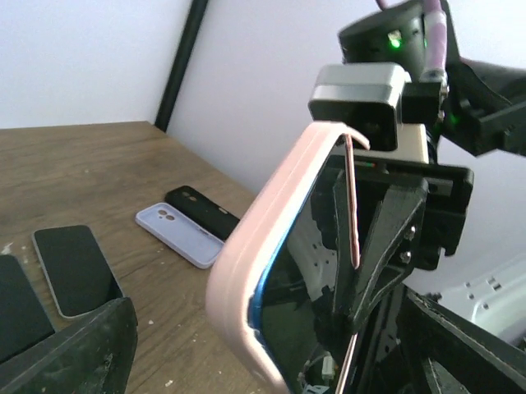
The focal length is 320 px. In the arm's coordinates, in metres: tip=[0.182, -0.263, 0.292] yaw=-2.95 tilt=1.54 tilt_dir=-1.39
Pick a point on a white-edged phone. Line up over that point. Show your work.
White-edged phone: at (76, 269)
Going straight down, the gripper lands: below the picture
Offset right in the picture: about -0.142 m
Offset up in the picture: about 0.248 m
Picture right, in the arm's axes = (cos(yaw), sin(yaw)) = (cos(-2.95), sin(-2.95)) = (-0.982, -0.190)
Picture up, in the arm's axes = (-sin(yaw), cos(yaw)) = (0.190, -0.982)
Move = offset right * picture right + offset up * picture up = -0.142 * (-0.982, -0.190) + 0.248 * (0.190, -0.982) = (0.187, -0.217) m
Goal = tip + move = (0.182, -0.263) + (0.187, -0.217) = (0.369, -0.480) m
Distance to move = sqrt(0.187^2 + (-0.217)^2) = 0.286 m
Lined up before moving (within 0.02 m)? 0.286 >= 0.02, so no
